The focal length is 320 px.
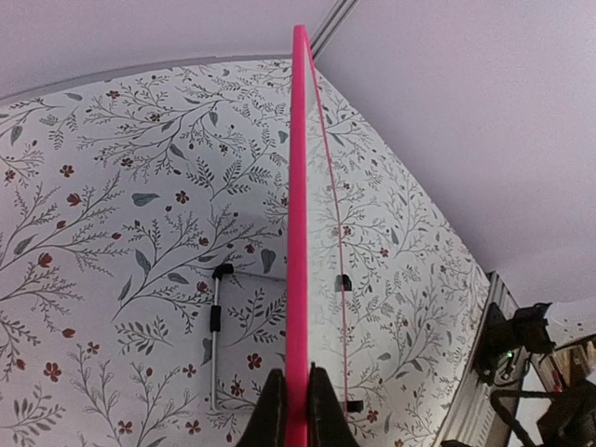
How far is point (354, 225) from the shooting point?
19.06 inches

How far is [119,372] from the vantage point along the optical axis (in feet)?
0.752

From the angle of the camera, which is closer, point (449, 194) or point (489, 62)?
point (489, 62)

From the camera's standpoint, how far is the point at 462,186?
0.660m

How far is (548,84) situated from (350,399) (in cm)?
66.1

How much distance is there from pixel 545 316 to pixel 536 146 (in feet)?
1.124

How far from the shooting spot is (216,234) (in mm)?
354

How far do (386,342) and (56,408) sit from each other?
392 mm

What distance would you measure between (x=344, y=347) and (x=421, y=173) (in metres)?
0.503

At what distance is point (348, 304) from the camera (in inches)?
15.75

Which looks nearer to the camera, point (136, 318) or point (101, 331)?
point (101, 331)

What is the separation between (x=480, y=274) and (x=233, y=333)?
0.585 m

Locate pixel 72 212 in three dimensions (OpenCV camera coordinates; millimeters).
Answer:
(-231, -7, 274)

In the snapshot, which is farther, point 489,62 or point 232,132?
point 489,62

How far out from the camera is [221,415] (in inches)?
10.01

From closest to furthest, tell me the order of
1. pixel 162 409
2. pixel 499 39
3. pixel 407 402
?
pixel 162 409, pixel 407 402, pixel 499 39

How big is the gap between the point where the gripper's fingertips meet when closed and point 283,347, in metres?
0.247

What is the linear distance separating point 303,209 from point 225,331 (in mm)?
238

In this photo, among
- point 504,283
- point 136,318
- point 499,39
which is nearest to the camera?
point 136,318

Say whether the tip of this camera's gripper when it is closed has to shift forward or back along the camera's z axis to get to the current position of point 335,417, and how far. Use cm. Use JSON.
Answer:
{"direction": "back", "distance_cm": 2.9}

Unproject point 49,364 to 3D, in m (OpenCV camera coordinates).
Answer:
(-0.212, 0.125, 0.197)

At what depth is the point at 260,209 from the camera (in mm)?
406

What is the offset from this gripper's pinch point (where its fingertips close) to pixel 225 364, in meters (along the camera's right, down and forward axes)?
(-0.068, 0.090, 0.191)

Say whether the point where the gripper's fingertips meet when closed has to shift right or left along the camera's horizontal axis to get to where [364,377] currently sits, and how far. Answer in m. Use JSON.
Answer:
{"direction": "right", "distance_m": 0.085}

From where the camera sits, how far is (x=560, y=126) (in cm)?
46.8

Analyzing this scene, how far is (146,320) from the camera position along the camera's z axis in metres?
0.267

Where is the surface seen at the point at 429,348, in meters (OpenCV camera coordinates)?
(0.208, 0.199, 0.433)
